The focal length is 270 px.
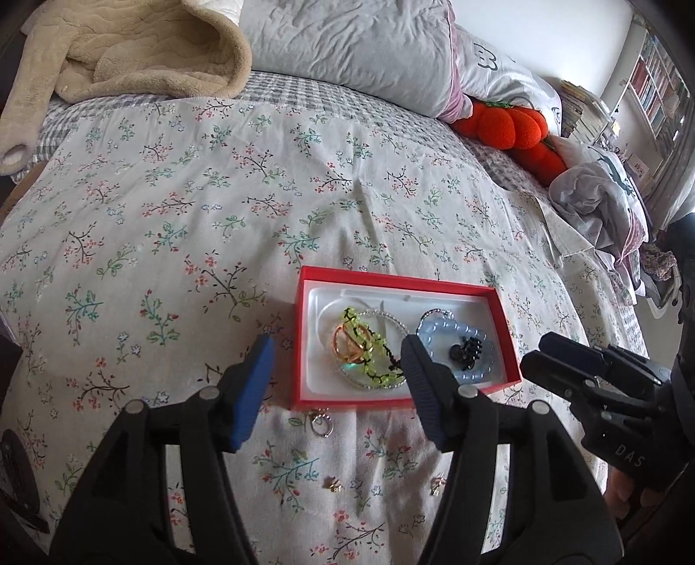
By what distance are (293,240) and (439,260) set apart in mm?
167

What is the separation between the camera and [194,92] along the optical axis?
11.32 inches

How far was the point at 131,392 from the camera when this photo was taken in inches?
5.26

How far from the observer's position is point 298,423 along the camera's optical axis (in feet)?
0.553

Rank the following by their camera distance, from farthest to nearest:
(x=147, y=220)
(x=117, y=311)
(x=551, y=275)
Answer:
(x=551, y=275), (x=147, y=220), (x=117, y=311)

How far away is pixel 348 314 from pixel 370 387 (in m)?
0.051

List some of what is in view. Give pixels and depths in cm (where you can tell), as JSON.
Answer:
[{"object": "yellow-green bracelet", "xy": [369, 343]}, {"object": "red box", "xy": [300, 339], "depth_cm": 15.2}, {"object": "silver ring", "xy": [320, 424]}, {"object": "blue bead bracelet", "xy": [439, 330]}]

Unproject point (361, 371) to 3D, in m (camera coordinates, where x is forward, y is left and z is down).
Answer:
(0.161, -0.016, 0.061)

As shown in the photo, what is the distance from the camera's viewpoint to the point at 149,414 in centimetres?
6.0

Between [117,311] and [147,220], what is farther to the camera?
[147,220]

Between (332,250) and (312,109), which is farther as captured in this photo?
(312,109)

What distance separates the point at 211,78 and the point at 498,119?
29.02 inches

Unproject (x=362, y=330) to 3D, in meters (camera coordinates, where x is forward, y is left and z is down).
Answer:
(0.177, -0.018, 0.038)

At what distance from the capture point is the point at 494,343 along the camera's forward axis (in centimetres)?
19.7

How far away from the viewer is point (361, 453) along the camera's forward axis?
168mm

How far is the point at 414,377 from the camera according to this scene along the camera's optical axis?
94 millimetres

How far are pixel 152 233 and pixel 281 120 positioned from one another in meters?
0.244

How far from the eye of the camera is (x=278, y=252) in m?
0.238
